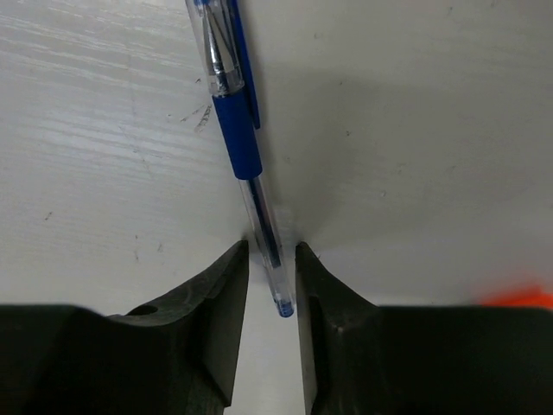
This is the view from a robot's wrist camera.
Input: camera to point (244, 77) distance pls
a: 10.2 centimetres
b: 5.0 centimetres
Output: a: 10.2 centimetres
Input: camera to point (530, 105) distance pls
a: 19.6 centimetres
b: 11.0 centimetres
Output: b: 11.0 centimetres
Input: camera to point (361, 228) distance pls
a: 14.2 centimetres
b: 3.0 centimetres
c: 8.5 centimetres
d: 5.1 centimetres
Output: a: 14.2 centimetres
